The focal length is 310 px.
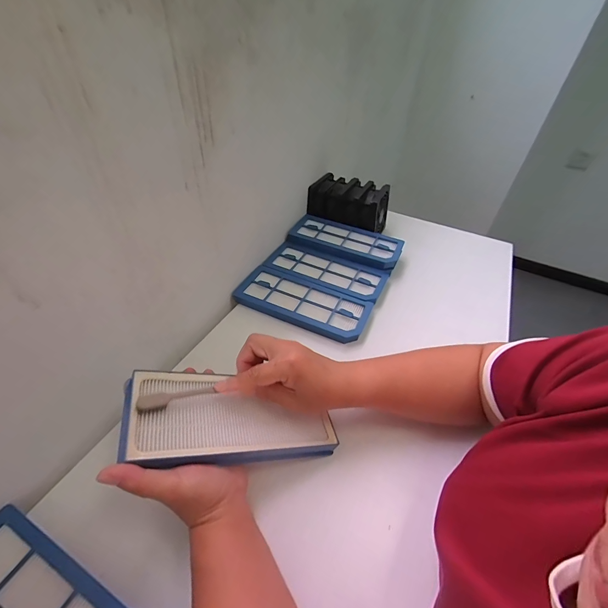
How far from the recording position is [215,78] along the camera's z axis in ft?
1.06

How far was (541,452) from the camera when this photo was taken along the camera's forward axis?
21.7 centimetres

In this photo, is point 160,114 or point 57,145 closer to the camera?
point 57,145

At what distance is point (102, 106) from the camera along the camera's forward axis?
235 mm

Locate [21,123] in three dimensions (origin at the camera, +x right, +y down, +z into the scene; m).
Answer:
(-0.175, -0.112, 0.195)

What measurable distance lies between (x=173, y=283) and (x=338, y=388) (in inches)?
8.84

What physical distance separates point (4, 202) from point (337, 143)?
70.5cm

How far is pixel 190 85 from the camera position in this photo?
0.987 ft

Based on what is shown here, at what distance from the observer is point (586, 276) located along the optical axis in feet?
6.10

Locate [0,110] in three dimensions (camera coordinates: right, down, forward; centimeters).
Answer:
(-17.8, -11.4, 18.5)

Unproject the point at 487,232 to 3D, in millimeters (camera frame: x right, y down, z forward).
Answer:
(1156, -453, 1984)

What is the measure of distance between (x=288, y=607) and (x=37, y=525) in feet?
0.76

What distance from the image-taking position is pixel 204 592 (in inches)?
8.66

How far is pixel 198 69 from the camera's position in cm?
30.1

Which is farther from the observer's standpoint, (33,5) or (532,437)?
(532,437)

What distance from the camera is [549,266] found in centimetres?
186.4

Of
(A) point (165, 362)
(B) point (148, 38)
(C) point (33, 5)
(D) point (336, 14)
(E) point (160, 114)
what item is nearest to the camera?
(C) point (33, 5)

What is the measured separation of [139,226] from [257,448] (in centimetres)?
23.8

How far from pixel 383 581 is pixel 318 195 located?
597mm

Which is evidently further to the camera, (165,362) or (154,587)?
(165,362)

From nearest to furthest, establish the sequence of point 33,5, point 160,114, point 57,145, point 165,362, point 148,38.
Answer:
point 33,5, point 57,145, point 148,38, point 160,114, point 165,362

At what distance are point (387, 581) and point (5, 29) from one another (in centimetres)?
47.3

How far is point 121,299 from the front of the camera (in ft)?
1.02
